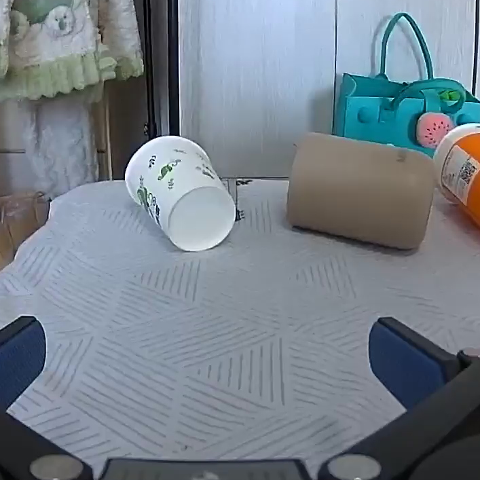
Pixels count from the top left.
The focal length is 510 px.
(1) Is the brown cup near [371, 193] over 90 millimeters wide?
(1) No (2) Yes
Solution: 1
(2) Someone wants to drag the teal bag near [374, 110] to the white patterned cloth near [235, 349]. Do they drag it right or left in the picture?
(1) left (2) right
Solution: 1
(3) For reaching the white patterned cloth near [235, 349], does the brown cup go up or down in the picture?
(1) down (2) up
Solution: 1
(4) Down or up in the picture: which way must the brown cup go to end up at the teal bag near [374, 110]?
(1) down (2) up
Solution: 2
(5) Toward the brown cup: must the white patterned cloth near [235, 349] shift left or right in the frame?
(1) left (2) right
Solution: 2
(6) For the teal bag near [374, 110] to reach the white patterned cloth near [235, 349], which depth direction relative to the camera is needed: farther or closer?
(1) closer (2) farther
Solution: 1
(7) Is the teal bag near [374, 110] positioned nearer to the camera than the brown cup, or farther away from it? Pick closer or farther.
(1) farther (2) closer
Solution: 1
